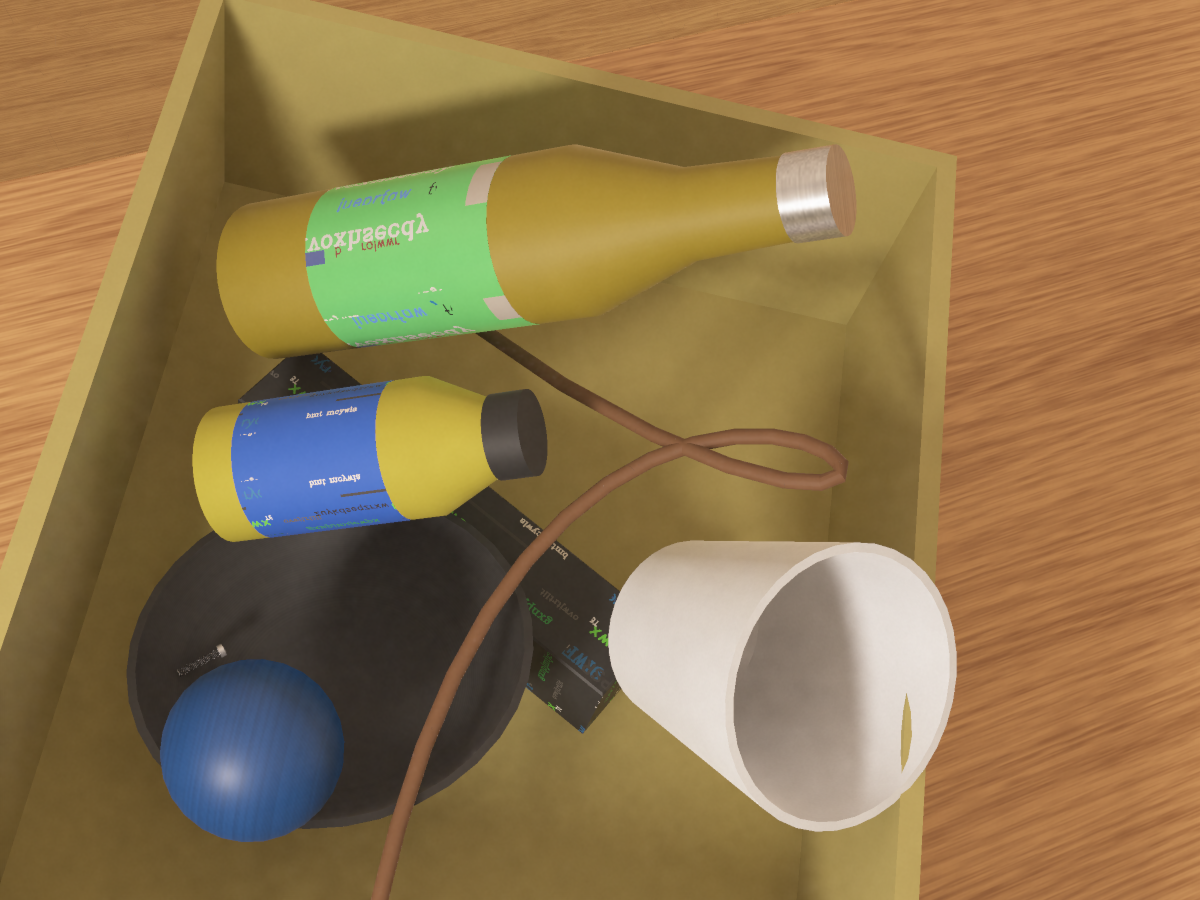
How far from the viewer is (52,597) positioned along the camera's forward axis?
592mm

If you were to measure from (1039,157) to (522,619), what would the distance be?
1.337ft

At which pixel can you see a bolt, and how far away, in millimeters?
[204, 659], 621 millimeters

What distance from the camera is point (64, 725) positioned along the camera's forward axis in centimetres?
64.1

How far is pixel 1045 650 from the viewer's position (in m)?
0.74

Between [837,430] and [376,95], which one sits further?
[837,430]

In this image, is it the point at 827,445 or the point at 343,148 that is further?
the point at 343,148

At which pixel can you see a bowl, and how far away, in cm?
(351, 640), 64.6 cm

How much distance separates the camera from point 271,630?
648 mm

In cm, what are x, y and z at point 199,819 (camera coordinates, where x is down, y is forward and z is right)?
(11.3, 53.4, -12.2)

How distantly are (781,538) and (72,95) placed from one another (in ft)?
4.43

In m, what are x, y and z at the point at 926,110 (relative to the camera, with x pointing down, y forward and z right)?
(-0.169, 0.869, 0.162)

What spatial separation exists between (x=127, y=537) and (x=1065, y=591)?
15.39 inches

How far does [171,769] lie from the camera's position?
533 millimetres

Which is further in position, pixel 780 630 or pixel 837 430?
pixel 837 430

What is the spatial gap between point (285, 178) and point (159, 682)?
0.816ft

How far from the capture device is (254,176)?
0.76 meters

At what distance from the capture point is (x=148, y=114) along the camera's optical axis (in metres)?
1.86

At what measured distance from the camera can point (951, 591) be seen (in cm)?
74.1
